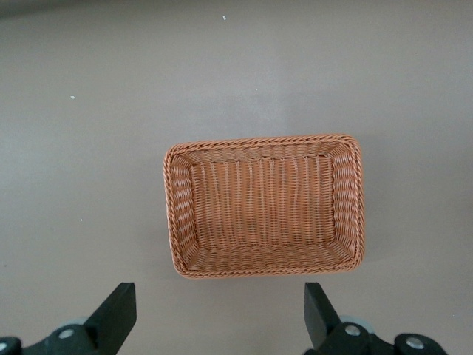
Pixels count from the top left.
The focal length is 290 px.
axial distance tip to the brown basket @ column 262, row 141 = 13.0 inches
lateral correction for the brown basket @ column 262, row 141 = right
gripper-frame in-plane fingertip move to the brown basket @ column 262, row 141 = right 2.0 inches, up 3.9 inches
